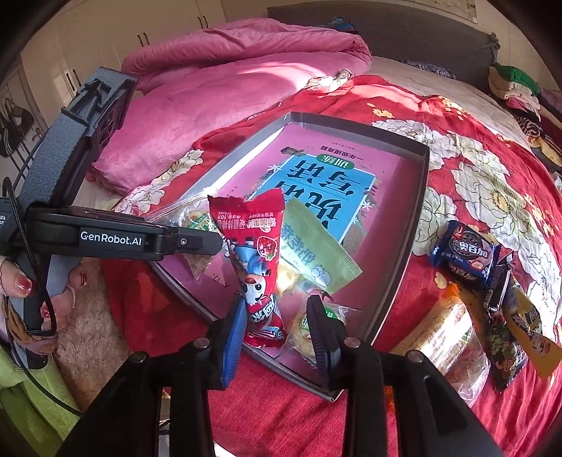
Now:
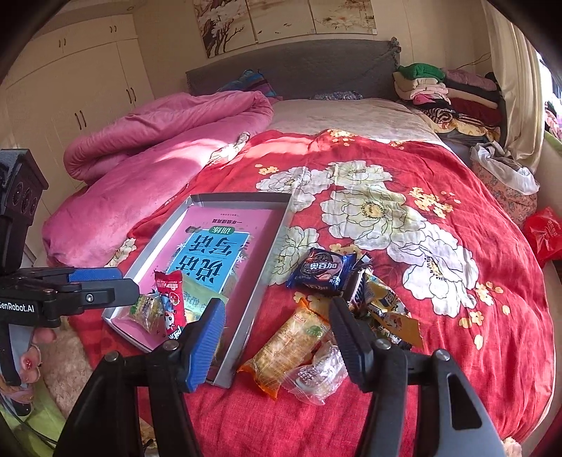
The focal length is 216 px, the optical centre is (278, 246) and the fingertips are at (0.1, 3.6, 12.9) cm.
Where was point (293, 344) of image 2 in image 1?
[443, 348]
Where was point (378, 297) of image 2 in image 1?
[524, 310]
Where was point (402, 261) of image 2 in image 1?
[528, 273]
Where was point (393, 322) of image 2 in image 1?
[539, 345]
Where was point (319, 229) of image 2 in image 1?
[455, 200]
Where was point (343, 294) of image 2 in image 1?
[492, 294]
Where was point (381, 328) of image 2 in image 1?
[514, 345]
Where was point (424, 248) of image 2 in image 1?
[541, 266]
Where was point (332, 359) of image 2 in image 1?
[480, 376]
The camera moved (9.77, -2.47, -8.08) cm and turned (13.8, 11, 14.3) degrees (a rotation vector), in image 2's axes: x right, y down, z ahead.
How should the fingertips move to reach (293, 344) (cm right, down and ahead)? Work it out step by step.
Match in image 1: (443, 348)
Lens distortion: too large to triangulate
Estimated depth: about 18.9 cm
Right of the camera: about 1.5 cm
Down from the camera: about 9.3 cm
Offset = (right, down, depth) - fingertips = (1.5, 9.3, 18.9) - (0.1, 3.6, 12.9) = (1.4, 5.7, 6.0) cm
Would the fingertips close on that exact spot? no
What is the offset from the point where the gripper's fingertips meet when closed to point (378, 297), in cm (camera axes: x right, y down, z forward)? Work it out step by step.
Match in image 1: (524, 310)
Lens distortion: too large to triangulate
Estimated depth: about 19.0 cm
Right of the camera: about 9.8 cm
Down from the camera: about 5.0 cm
Offset = (right, down, depth) - fingertips = (9.8, 5.0, 19.0) - (0.1, 3.6, 12.9) = (9.7, 1.4, 6.1) cm
Would the fingertips close on that exact spot? no
